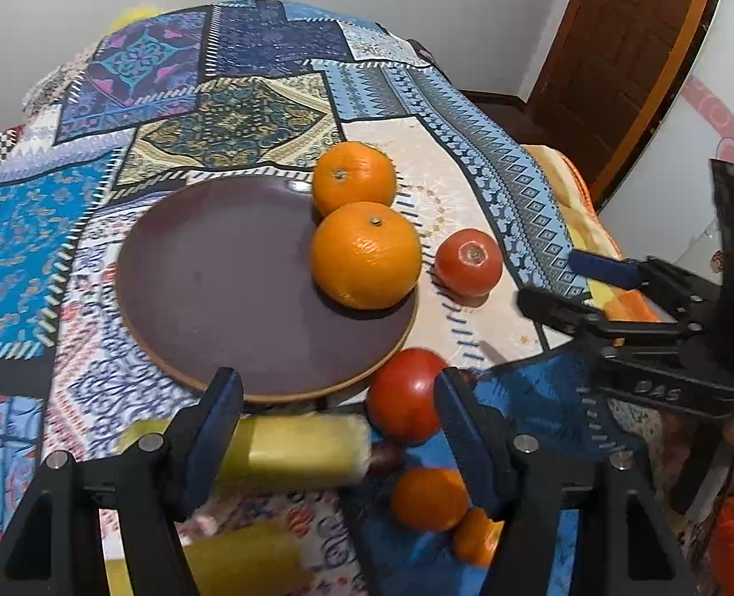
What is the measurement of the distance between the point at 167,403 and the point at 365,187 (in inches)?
7.13

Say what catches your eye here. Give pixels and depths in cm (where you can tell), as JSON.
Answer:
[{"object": "wooden door", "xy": [624, 42]}, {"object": "yellow-green long fruit", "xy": [300, 451], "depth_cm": 13.8}, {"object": "dark brown plate", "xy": [226, 281], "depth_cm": 21.0}, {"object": "patchwork cloth", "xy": [27, 258]}]

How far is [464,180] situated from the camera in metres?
0.29

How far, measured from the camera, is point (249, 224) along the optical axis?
0.24 meters

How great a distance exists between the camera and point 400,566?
0.13 m

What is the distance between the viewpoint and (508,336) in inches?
9.23

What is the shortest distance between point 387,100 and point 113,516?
0.47m

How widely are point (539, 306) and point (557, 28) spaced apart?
2.23m

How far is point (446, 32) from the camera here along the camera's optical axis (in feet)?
4.33

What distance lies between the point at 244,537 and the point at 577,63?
228.6 cm

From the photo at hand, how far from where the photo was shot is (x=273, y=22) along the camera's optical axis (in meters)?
0.42

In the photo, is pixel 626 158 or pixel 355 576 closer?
pixel 355 576

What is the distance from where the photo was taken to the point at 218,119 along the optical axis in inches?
12.75

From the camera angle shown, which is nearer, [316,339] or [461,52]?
[316,339]

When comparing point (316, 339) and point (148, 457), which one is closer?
point (148, 457)

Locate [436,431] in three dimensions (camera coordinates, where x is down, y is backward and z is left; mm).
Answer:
(68, -166, -36)

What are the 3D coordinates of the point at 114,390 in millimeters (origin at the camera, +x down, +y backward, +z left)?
(53, -151, 138)

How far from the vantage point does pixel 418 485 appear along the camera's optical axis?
141mm
